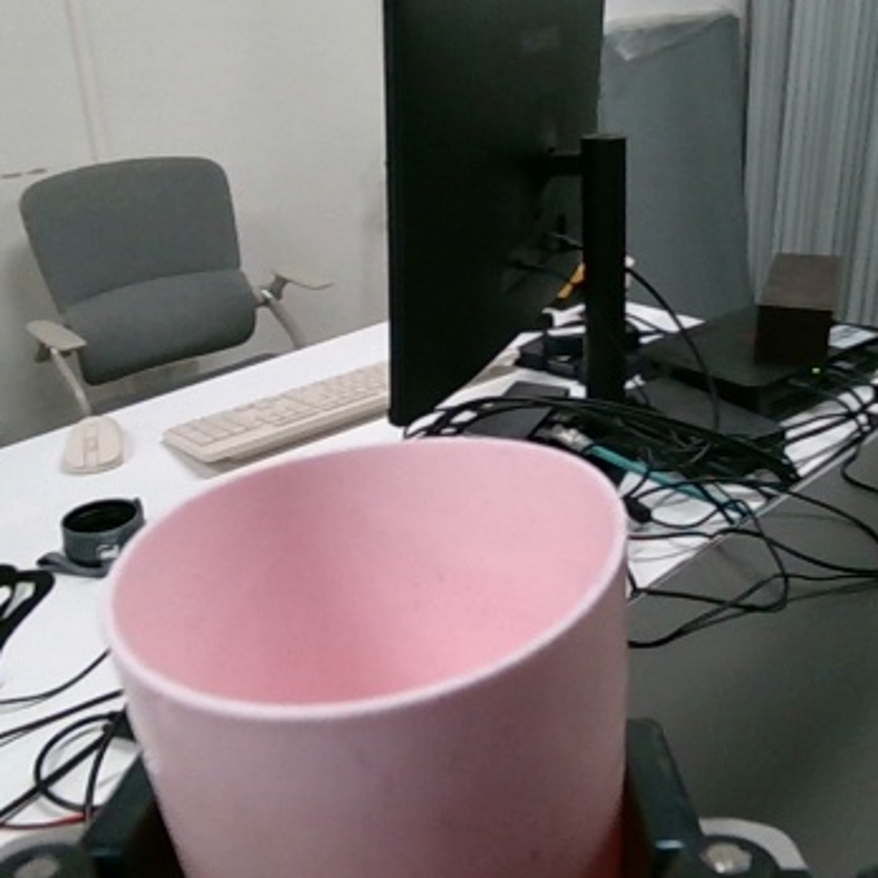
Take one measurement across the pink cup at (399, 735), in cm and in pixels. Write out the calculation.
Real span ≈ 5.7 cm
Opposite edges: (140, 735), (621, 735)
Apparent span = 621 - 140 = 481 px
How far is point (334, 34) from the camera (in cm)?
245.0
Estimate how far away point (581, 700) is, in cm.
11.0
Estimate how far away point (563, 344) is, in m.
1.200
